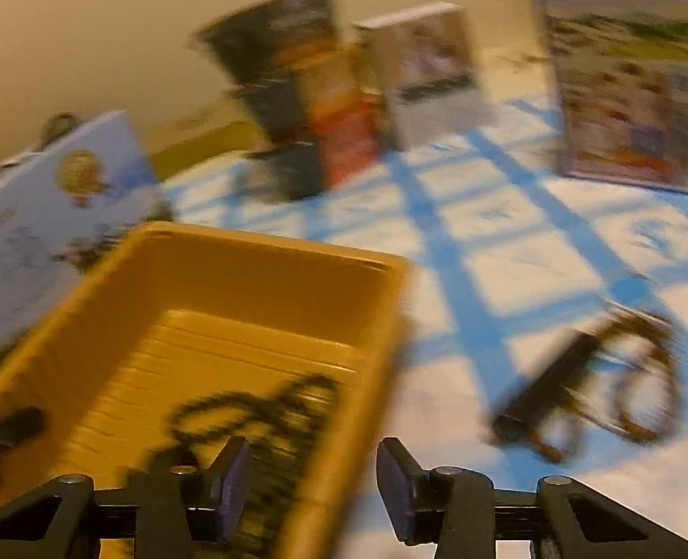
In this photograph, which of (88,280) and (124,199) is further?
(124,199)

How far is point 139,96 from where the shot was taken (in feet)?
3.843

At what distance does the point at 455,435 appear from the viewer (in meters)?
0.260

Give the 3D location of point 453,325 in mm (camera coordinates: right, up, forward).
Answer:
(76, -31, 340)

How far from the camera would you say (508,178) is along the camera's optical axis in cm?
51.4

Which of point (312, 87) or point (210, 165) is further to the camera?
point (210, 165)

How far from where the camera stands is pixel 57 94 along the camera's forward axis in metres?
1.139

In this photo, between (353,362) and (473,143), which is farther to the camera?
(473,143)

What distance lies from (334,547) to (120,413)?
17.8cm

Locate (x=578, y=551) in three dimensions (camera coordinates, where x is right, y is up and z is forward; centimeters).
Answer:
(3.6, -3.9, 6.0)

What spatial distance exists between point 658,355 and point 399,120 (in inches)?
19.23

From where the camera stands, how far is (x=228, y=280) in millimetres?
373

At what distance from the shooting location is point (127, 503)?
0.253 ft

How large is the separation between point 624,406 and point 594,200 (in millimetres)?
250

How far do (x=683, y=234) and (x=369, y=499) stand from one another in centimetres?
32.5

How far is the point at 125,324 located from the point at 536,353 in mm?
287

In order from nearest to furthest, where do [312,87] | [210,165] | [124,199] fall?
[124,199]
[312,87]
[210,165]

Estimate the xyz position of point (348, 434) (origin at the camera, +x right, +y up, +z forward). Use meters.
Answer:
(0.002, -0.070, 0.219)

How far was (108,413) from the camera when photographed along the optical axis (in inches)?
12.15

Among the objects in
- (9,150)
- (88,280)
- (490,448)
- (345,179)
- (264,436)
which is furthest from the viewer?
(9,150)

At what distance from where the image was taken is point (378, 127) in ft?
2.239

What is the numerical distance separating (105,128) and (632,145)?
0.512m

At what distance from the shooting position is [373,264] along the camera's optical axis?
33.0cm
